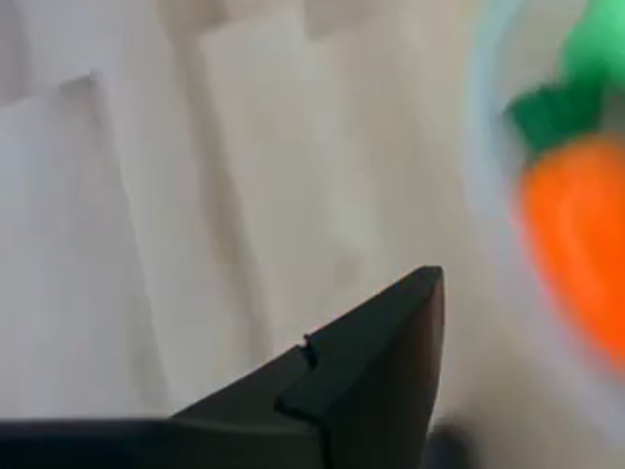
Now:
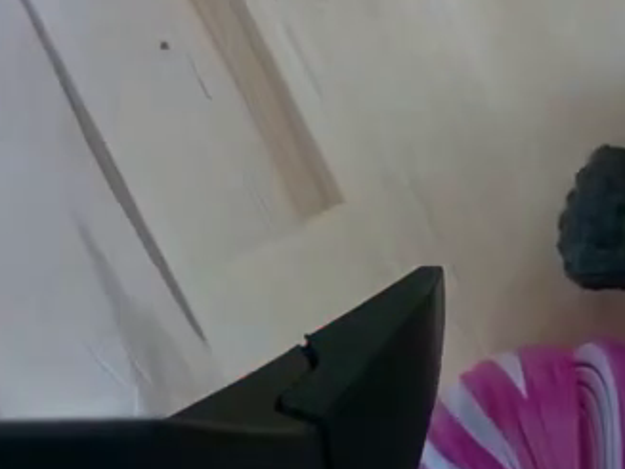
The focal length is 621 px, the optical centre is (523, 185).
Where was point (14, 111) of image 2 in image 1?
[106, 334]
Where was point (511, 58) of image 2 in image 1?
hidden
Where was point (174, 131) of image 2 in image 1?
[199, 362]
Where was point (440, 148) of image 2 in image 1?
hidden
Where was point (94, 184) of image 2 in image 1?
[141, 388]
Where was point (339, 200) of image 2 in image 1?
hidden
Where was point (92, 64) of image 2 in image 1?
[161, 313]
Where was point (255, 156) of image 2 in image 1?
hidden
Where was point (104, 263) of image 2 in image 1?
hidden
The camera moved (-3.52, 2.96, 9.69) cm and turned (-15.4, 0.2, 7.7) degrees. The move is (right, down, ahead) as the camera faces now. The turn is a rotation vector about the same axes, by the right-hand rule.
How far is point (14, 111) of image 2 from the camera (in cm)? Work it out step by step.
Match in image 1: (106, 334)
Lens distortion: too large to triangulate
Estimated depth ≈ 13.7 cm
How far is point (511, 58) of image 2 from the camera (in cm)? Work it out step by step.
Match in image 1: hidden, so can't triangulate
Estimated depth ≈ 12.8 cm
